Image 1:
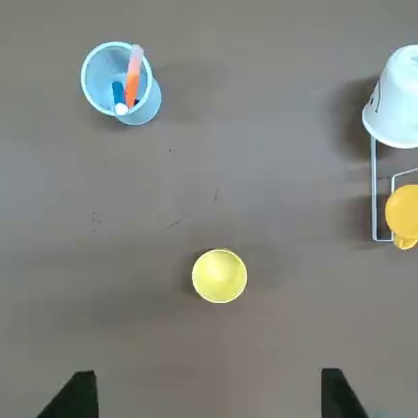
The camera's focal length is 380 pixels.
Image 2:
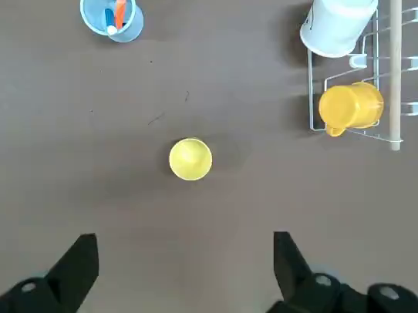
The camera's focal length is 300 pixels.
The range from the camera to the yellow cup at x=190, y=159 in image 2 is 60 cm.
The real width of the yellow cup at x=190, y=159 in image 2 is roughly 8 cm.
